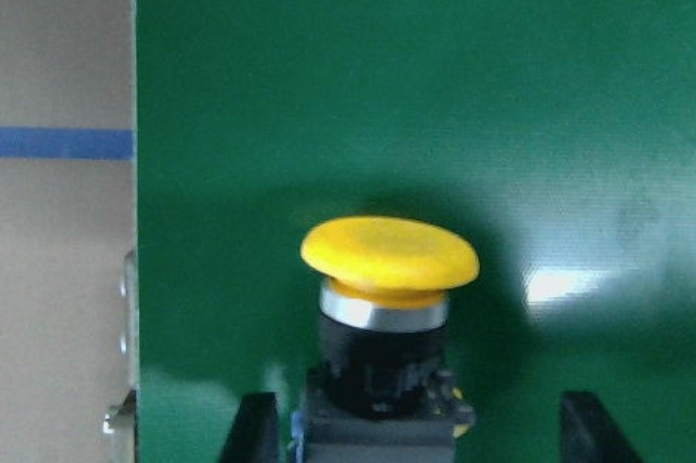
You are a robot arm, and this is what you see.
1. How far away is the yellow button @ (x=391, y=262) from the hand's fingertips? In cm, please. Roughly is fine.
4
